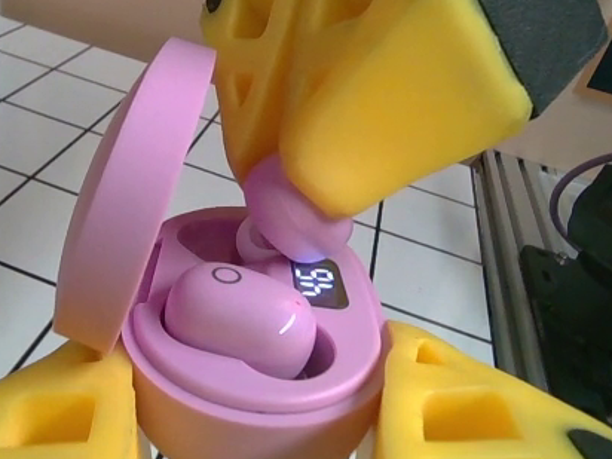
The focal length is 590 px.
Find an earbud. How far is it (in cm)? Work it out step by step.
Position in the image: (228, 311)
Edges: (171, 289), (313, 342)
Span in pixels = √((313 − 171)² + (342 − 289)²) = 152 px
True span ≈ 2.1 cm
Distance from the camera = focal length × true span ÷ span in pixels = 590 × 2.1 ÷ 152 = 8.2 cm
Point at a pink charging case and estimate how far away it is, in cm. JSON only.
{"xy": [244, 430], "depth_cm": 7.4}
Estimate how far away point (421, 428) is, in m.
0.067
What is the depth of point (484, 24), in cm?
8.2
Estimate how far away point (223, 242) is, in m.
0.109
